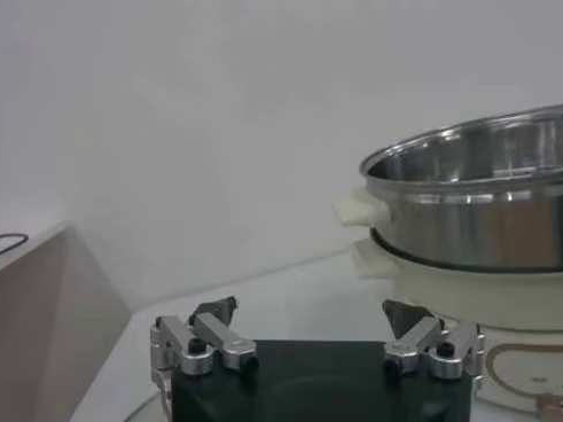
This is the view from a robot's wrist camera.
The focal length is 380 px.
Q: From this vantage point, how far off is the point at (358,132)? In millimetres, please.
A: 680 mm
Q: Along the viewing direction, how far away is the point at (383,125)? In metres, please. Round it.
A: 0.68 m
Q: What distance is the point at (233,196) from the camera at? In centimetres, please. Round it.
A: 70 cm
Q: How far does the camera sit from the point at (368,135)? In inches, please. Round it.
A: 27 in
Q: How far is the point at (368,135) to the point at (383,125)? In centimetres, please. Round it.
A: 3 cm
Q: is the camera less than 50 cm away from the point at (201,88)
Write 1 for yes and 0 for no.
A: 0
